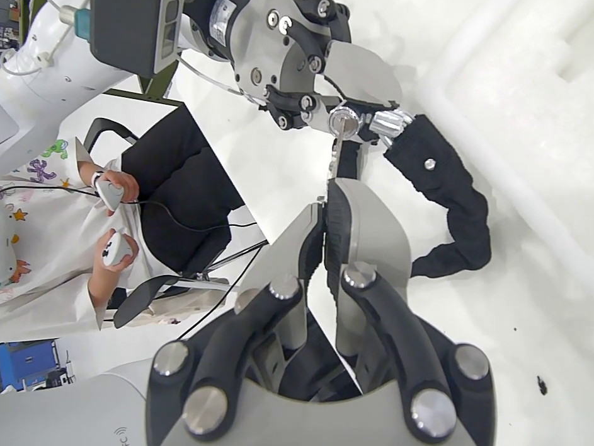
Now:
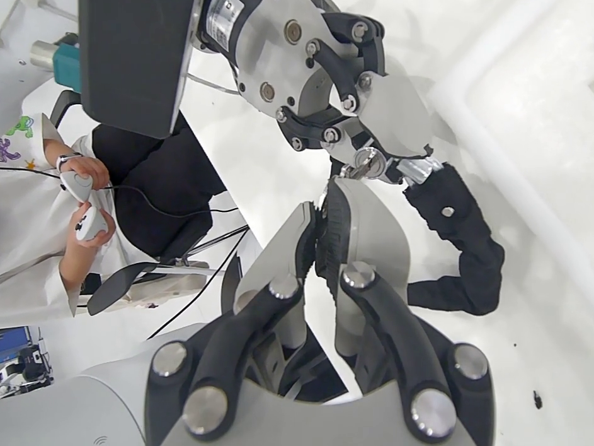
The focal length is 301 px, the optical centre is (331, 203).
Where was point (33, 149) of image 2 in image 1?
[67, 170]
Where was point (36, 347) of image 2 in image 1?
[64, 370]
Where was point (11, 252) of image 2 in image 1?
[44, 266]
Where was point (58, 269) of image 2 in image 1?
[87, 286]
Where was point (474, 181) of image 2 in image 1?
hidden
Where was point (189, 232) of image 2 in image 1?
[209, 246]
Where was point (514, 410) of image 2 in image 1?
[520, 396]
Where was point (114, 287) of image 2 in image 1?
[138, 300]
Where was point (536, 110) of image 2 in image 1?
[509, 96]
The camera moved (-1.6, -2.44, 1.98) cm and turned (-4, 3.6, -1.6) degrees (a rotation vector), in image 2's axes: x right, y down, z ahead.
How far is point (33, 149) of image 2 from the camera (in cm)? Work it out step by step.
Match in image 1: (67, 170)
Lens distortion: too large to triangulate
Depth ~ 64.6 cm
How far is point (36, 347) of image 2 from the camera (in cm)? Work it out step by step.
Match in image 1: (64, 370)
Lens distortion: too large to triangulate
Depth ~ 354.1 cm
